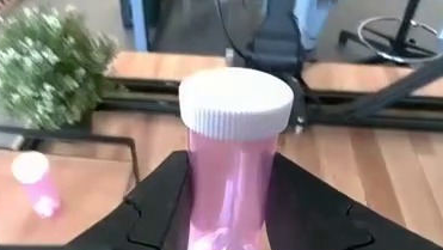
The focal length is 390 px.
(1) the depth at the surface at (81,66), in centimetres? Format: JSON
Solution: {"result_cm": 49.2}
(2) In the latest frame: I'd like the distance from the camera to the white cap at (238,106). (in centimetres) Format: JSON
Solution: {"result_cm": 8.7}
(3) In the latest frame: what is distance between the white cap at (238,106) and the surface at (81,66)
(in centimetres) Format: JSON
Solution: {"result_cm": 45.2}
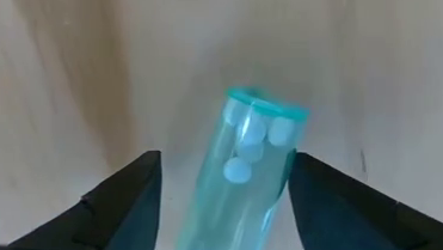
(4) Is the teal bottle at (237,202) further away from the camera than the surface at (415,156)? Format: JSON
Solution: {"result": false}
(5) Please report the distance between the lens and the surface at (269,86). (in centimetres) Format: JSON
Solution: {"result_cm": 11.5}
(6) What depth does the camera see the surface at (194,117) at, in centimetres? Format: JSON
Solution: {"result_cm": 11.2}
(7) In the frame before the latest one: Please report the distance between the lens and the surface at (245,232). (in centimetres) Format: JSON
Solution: {"result_cm": 10.2}
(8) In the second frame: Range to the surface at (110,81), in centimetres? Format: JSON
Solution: {"result_cm": 10.3}
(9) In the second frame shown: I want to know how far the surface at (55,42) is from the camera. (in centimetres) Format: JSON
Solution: {"result_cm": 9.6}
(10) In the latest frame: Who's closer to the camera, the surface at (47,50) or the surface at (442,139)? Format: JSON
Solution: {"result": "surface at (47,50)"}
